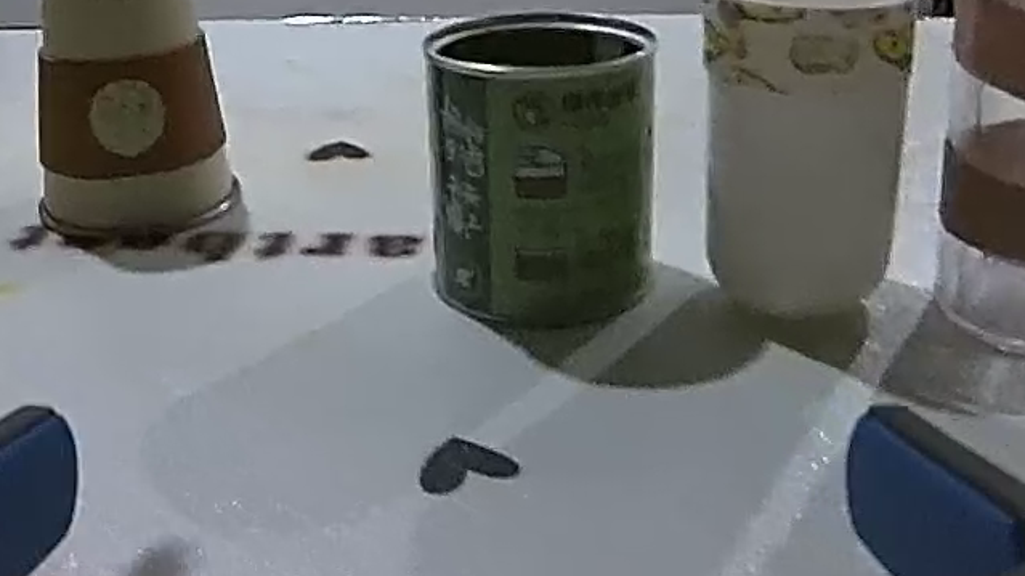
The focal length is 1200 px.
in the image, relative to the green tin at (544, 172), is the white paper cup left or right?
right
Assess: is the green tin at (544, 172) too wide for a finger spread of 2.8 centimetres?
yes
